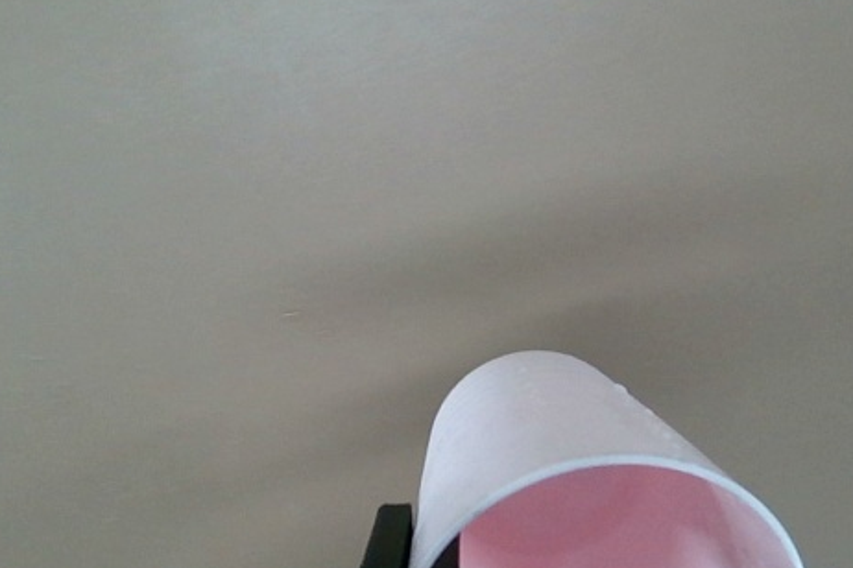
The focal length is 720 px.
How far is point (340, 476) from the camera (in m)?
0.38
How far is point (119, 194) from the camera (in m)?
0.34
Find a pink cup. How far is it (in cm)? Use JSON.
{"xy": [576, 500], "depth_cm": 20.9}
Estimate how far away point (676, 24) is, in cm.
32.8
